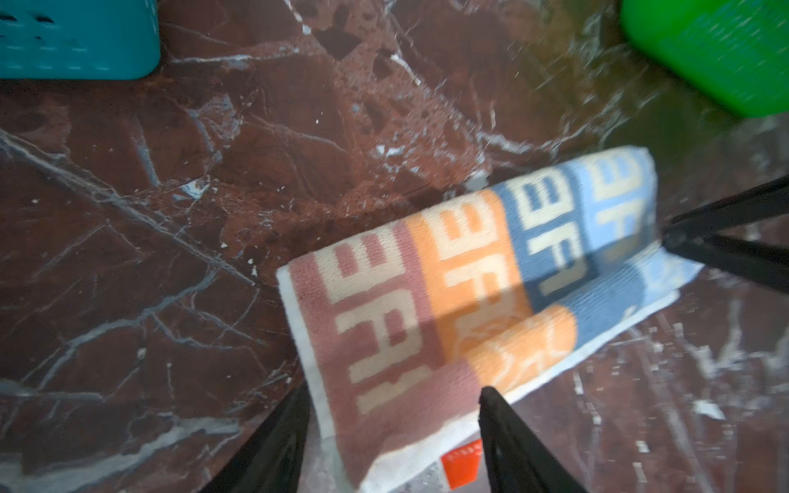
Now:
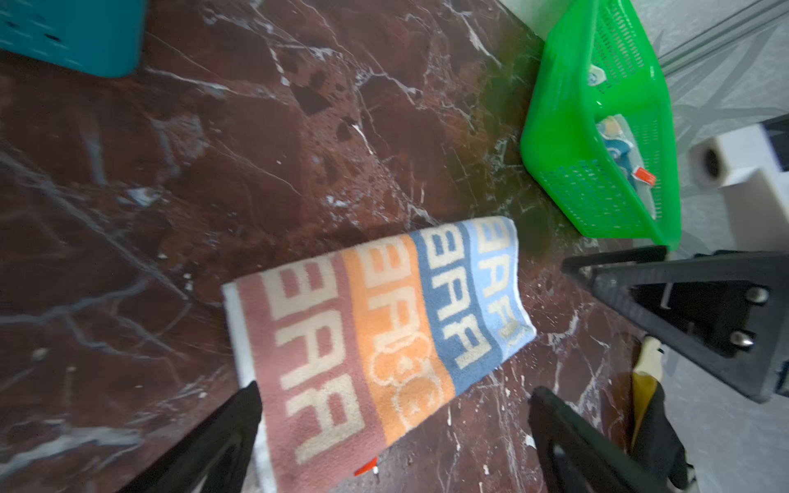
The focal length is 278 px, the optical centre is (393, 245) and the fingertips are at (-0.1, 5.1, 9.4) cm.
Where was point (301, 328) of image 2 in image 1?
[366, 312]
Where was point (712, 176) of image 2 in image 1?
out of view
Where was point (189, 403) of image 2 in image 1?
[277, 389]
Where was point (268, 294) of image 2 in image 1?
[322, 274]
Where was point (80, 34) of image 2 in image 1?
[98, 36]
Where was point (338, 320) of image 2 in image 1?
[409, 301]
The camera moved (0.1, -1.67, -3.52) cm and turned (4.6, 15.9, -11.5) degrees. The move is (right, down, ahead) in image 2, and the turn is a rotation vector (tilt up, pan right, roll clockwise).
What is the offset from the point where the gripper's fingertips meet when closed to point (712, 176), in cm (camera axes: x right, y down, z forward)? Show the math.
Same point in image 1: out of view, so can't triangulate
Estimated depth: about 18.7 cm
Right of the camera: about 21.6 cm
Down from the camera: about -4.4 cm
Offset = (right, down, depth) - fingertips = (21.6, -4.4, 18.7) - (-0.1, 5.1, 9.4) = (21.7, -9.5, 9.3) cm
Between the fingers? no
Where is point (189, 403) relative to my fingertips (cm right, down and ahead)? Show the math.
Same point in image 1: (277, 389)
Lens distortion: small
With the camera's turn undone = (277, 389) rotated by (-4.6, -15.9, 11.5) degrees = (124, 410)
Parallax in x = 124 - 189 = -65 px
Pixels from centre = 124 - 393 = -269 px
Depth = (focal length * move right - pixels from centre * move ahead) / parallax = (278 * 0.1 - (-269) * (-3.52)) / (-65) = (27.8 - 946.88) / (-65) = -919.08 / (-65) = 14.1 cm
Right of the camera: about -10.4 cm
Down from the camera: about 7.5 cm
Offset = (right, down, depth) - fingertips = (-10.4, 7.5, 14.1) - (-0.1, 5.1, 9.4) = (-10.3, 2.4, 4.7) cm
Between the fingers? no
